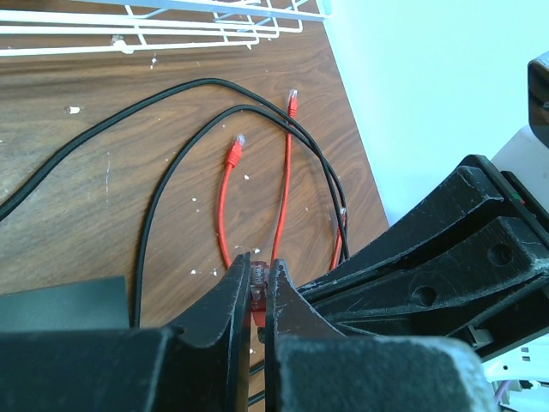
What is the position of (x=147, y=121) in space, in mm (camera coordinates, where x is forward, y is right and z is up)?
(291, -116, 76)

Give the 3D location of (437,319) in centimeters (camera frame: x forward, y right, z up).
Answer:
(14.8, 7.1, -5.0)

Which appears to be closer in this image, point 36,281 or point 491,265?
point 491,265

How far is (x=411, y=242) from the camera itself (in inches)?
5.89

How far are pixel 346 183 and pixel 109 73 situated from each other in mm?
417

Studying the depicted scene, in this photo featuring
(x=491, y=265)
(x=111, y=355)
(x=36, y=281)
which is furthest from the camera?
(x=36, y=281)

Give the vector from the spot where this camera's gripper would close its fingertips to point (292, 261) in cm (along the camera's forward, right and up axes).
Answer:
(27.7, 2.5, -4.2)

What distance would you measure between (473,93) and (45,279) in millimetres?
683

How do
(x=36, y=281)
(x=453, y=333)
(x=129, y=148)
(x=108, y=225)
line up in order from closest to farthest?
(x=453, y=333) < (x=36, y=281) < (x=108, y=225) < (x=129, y=148)

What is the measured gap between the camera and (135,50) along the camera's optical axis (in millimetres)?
293

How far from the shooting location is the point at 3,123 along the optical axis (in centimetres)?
20.8

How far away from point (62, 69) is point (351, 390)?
0.29m

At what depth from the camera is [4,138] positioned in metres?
0.21

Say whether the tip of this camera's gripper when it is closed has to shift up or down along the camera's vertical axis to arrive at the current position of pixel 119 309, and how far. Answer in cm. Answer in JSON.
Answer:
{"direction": "down", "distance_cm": 4.3}

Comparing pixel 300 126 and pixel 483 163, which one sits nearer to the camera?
pixel 483 163

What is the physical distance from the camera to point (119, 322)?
220 millimetres

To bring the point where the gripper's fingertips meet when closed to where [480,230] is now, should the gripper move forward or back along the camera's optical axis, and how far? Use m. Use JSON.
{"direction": "back", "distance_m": 0.019}

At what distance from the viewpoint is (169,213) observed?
0.29 metres

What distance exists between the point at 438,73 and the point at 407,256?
0.59 meters

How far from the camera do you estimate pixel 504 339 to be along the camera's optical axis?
0.469ft

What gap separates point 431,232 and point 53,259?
0.23 meters

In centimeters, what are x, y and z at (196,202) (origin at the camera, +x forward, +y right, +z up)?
(31.9, -7.9, 0.5)

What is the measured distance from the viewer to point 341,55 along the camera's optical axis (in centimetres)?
66.7

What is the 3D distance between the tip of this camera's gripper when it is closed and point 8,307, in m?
0.14

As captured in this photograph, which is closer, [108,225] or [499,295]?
[499,295]

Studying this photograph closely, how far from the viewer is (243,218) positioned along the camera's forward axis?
366 mm

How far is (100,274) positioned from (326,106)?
1.490ft
